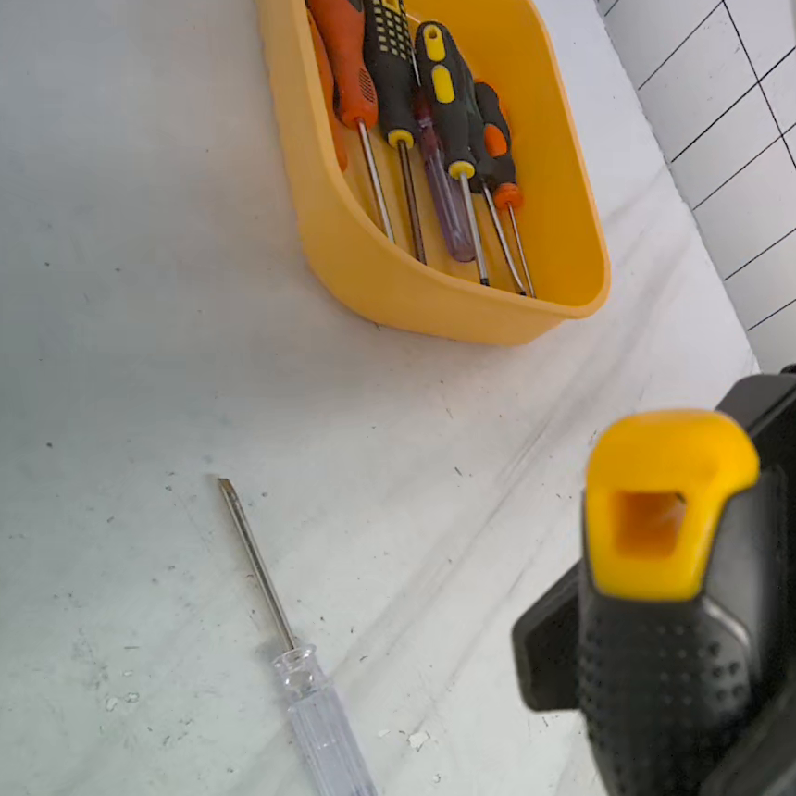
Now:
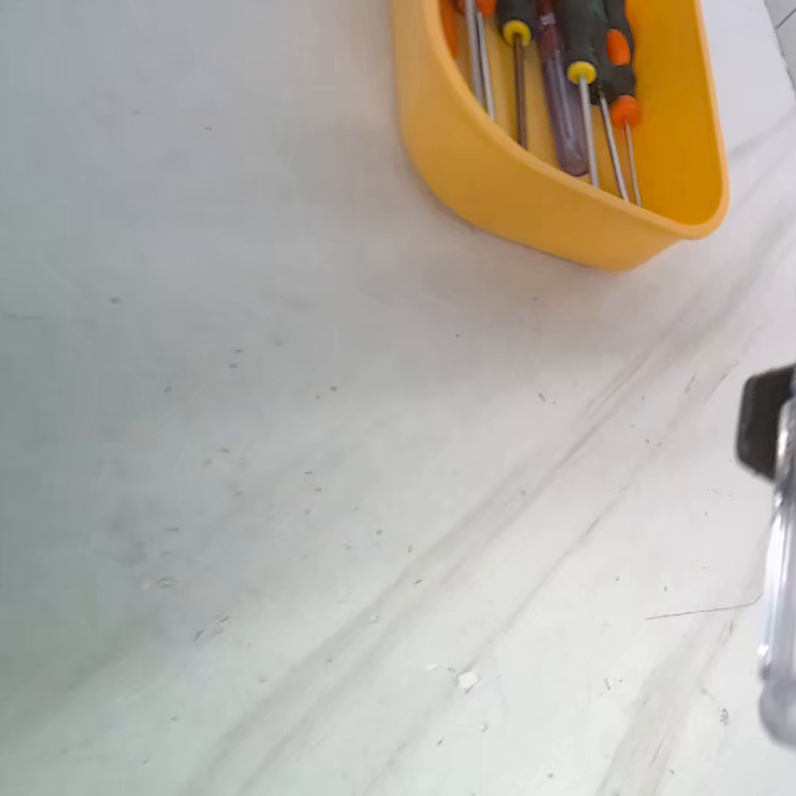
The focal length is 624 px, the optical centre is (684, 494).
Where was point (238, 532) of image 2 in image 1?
[192, 640]
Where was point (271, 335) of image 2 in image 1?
[201, 454]
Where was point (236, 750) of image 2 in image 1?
out of view
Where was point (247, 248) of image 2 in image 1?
[169, 377]
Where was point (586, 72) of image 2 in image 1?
[465, 169]
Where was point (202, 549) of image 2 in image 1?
[160, 661]
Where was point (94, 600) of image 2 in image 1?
[66, 724]
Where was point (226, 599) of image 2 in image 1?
[188, 703]
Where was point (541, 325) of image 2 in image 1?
[451, 404]
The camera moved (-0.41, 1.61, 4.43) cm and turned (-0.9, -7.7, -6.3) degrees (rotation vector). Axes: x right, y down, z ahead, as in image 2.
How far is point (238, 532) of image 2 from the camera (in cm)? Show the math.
In image 1: (192, 640)
Lens distortion: small, but non-square pixels can throw off triangulation
Depth ≈ 20.9 cm
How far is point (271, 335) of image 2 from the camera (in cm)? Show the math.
In image 1: (201, 454)
Lens distortion: small, but non-square pixels can throw off triangulation
Depth ≈ 22.8 cm
